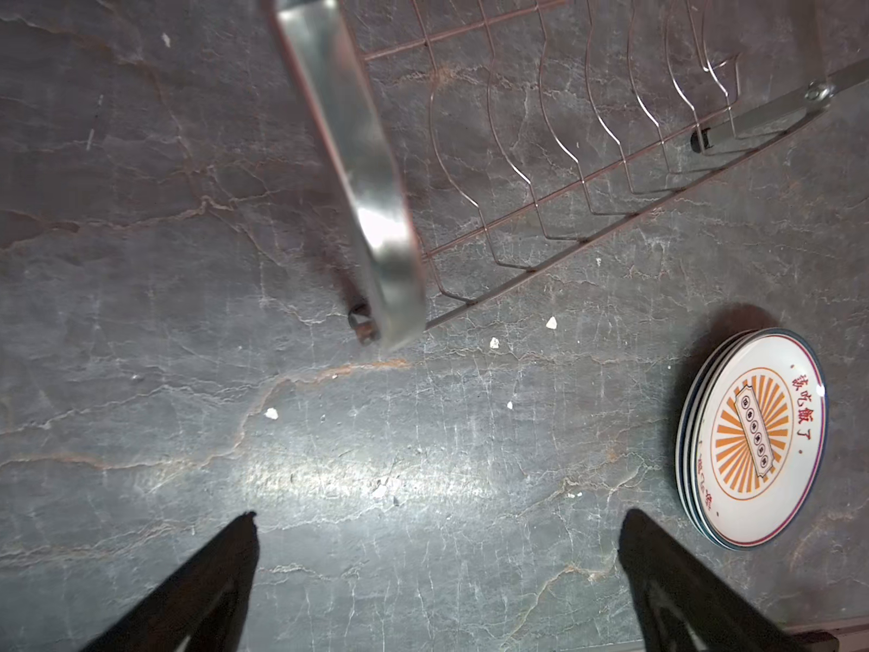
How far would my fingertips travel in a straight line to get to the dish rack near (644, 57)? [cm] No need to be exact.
About 34 centimetres
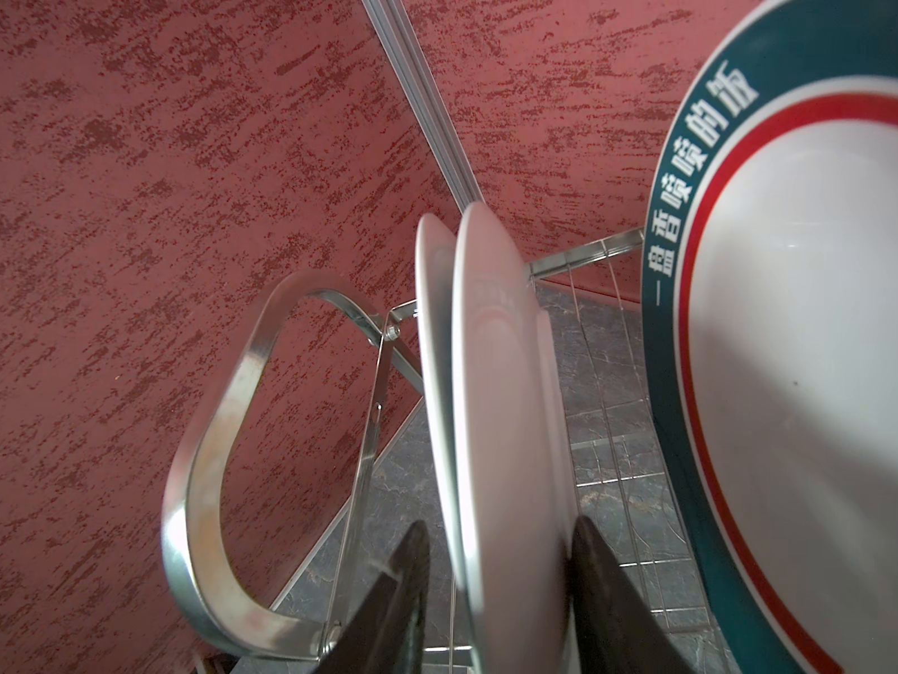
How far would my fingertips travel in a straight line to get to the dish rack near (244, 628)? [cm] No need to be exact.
About 10 centimetres
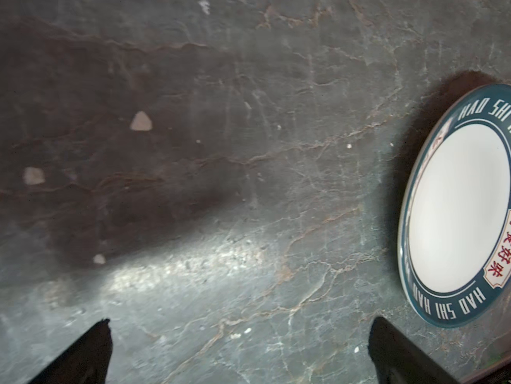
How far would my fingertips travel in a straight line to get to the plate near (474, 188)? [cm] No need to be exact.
About 24 centimetres
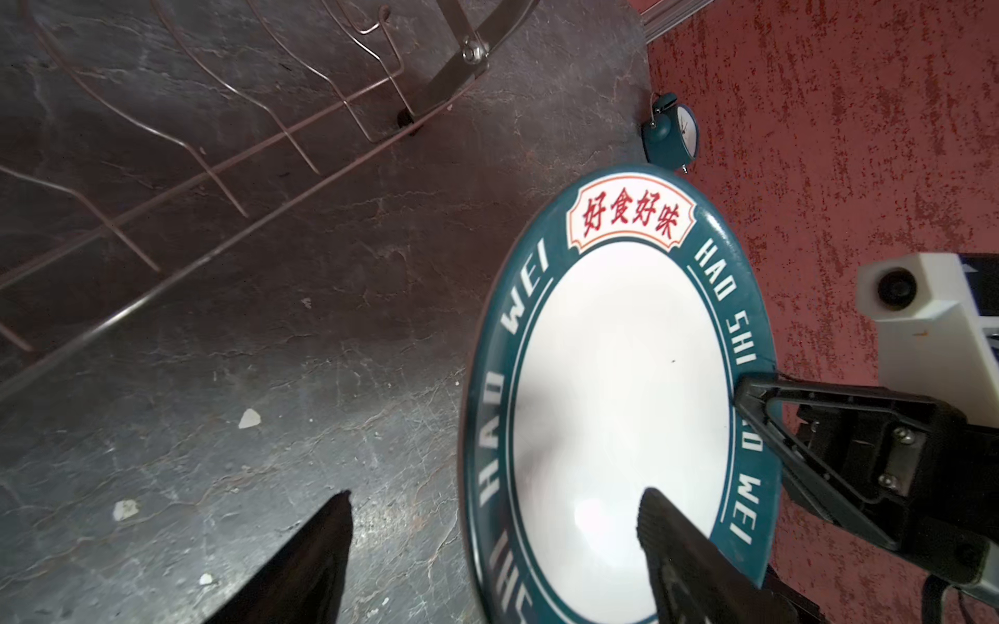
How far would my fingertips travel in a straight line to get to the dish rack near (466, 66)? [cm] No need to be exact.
About 20 centimetres
